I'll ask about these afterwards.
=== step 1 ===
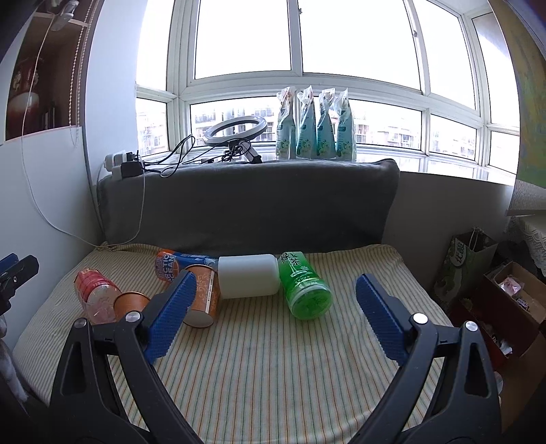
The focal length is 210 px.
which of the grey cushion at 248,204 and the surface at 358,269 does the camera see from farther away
the grey cushion at 248,204

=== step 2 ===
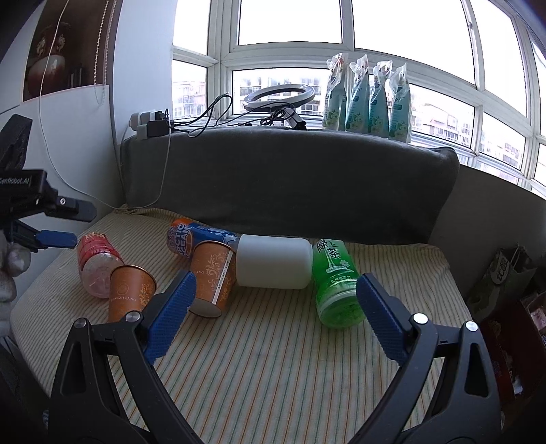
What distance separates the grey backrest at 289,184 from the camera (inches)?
about 16.0 inches

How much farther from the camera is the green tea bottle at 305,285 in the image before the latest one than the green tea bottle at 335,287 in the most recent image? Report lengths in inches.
2.5 inches

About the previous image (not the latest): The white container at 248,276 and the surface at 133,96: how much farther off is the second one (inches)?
about 12.2 inches

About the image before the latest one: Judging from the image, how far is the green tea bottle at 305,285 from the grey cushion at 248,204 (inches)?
about 9.9 inches

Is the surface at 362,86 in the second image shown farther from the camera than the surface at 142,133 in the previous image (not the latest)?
no

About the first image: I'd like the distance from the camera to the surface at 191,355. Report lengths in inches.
about 9.0 inches

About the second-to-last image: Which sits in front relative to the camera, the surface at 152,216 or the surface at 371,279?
the surface at 371,279

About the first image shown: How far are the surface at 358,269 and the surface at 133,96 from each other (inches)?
about 39.5 inches

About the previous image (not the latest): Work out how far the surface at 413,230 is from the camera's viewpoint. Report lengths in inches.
about 19.5 inches

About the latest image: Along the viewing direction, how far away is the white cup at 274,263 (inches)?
about 10.2 inches

